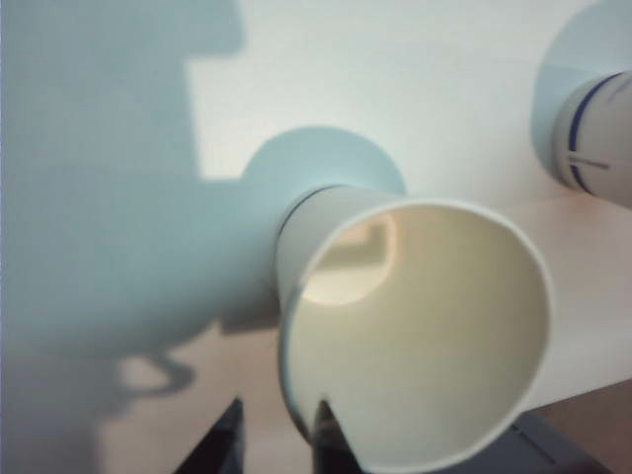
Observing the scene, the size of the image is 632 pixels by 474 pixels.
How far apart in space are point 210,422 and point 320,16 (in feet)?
0.568

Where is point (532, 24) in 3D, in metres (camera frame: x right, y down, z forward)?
(0.085, -0.088, 0.184)

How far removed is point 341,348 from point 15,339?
0.123 m

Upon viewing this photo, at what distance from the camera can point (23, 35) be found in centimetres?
14.6

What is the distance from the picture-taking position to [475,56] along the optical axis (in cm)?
18.2

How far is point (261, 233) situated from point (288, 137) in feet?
0.130

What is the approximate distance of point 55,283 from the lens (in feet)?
0.552

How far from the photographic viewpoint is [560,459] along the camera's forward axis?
0.555 meters

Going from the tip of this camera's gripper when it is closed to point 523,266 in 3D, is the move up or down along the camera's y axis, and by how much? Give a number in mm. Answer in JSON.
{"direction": "up", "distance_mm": 31}

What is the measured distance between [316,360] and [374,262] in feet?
0.193

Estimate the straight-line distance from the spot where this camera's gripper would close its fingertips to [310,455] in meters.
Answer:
0.138

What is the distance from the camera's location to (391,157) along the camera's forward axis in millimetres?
185

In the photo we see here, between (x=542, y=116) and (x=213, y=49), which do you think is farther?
(x=542, y=116)

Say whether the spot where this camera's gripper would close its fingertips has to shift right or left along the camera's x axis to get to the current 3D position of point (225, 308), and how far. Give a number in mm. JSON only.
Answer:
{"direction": "left", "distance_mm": 32}

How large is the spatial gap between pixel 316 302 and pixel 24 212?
11.4 centimetres

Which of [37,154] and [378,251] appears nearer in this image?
[37,154]

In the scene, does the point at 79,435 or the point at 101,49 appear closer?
the point at 101,49

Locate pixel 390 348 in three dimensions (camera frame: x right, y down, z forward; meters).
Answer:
(0.024, 0.040, 0.165)

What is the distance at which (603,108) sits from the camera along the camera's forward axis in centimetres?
17.7

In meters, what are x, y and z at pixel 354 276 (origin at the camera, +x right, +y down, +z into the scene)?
(0.013, 0.017, 0.195)

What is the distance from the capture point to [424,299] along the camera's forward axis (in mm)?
170

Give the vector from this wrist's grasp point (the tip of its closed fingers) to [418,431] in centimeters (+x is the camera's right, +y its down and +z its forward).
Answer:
(3.6, 1.8, 3.5)

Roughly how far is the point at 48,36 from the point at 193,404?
0.492 ft

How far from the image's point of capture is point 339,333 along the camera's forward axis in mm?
177

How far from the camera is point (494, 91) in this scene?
188 millimetres
